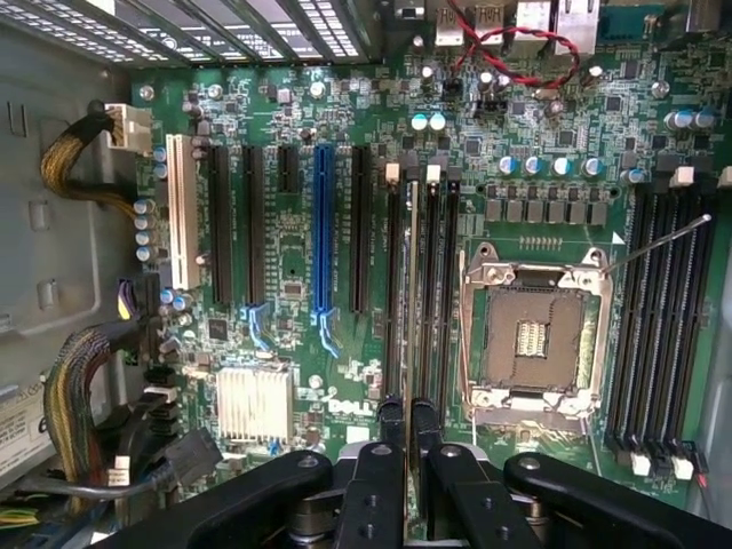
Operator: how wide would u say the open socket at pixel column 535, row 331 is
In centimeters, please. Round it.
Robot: ~8 cm
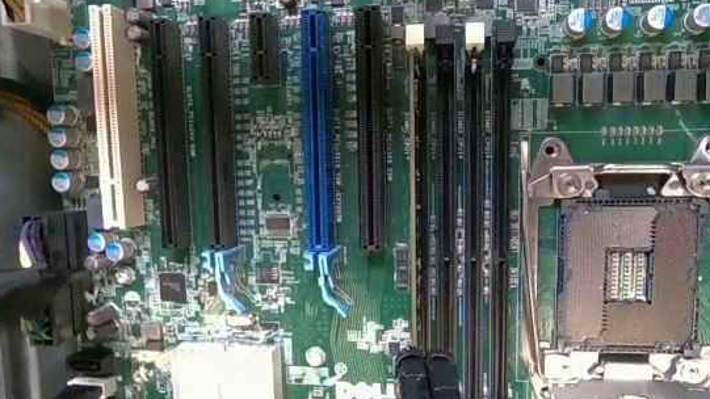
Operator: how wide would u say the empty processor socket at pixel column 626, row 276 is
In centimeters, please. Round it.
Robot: ~5 cm
